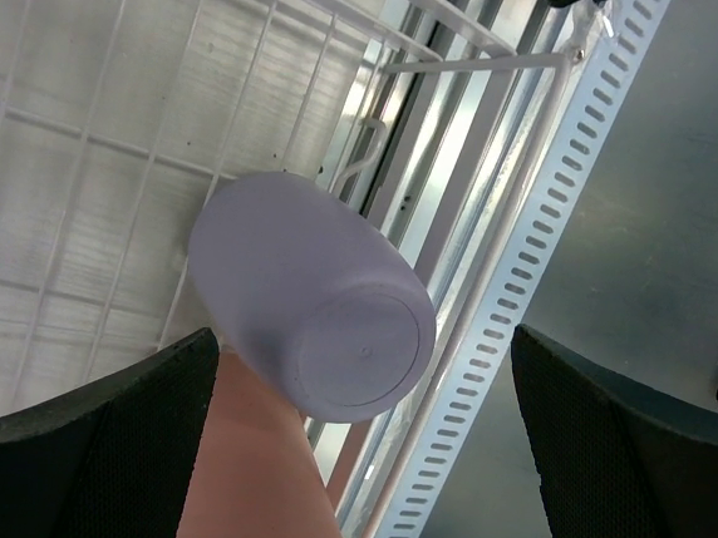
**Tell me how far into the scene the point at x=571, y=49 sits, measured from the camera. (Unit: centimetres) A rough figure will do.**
28 centimetres.

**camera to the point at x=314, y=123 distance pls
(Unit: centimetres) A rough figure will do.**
25 centimetres.

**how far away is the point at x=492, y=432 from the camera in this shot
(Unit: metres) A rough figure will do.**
0.35 metres.

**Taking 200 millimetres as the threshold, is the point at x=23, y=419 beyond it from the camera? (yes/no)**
No.

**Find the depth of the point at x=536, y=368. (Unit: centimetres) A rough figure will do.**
13 centimetres.

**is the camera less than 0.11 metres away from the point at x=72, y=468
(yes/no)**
Yes.

